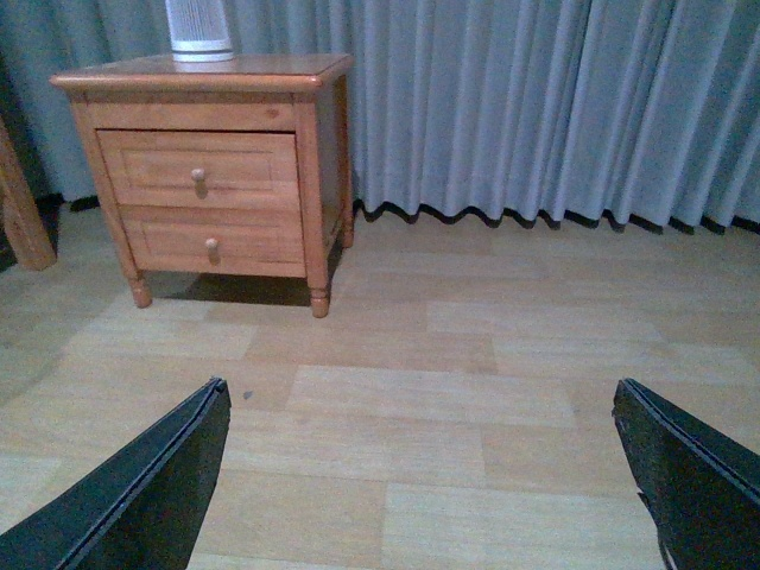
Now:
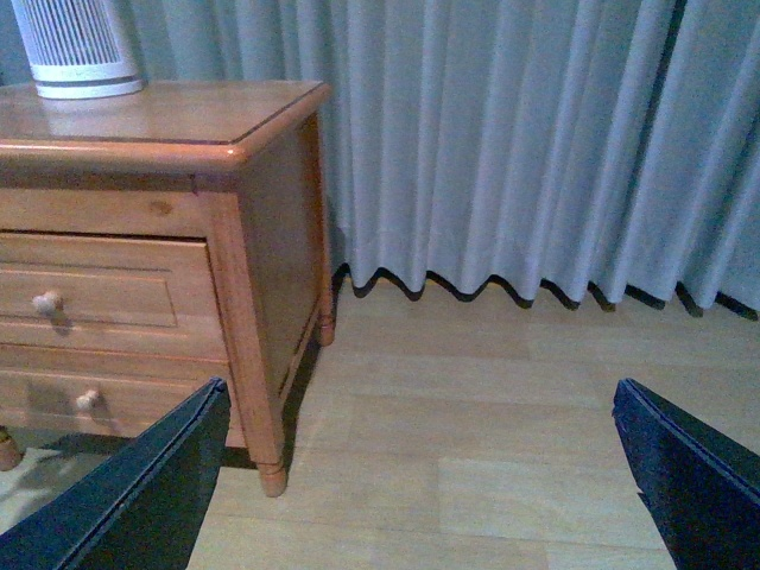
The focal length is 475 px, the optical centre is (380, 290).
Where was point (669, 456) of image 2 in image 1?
on the gripper
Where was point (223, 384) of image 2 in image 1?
on the gripper
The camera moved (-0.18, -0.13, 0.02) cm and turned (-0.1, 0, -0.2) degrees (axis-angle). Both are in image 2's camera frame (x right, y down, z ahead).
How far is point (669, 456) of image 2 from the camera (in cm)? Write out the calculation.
Match in image 1: it moves with the camera, so can't triangulate
Depth: about 8.4 cm
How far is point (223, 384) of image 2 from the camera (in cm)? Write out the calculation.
Match in image 1: it moves with the camera, so can't triangulate
Depth: about 9.9 cm
